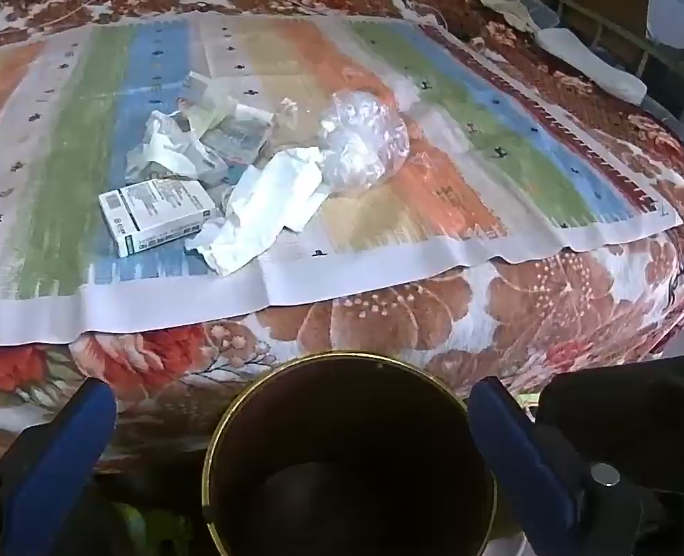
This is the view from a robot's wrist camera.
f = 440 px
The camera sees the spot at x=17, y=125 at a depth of 0.470 metres.
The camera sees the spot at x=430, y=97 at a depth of 0.698 metres.
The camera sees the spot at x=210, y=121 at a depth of 0.459 metres.
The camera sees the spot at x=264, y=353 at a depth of 0.360 metres.
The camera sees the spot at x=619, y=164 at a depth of 0.660 metres.
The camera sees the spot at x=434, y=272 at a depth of 0.403 metres.
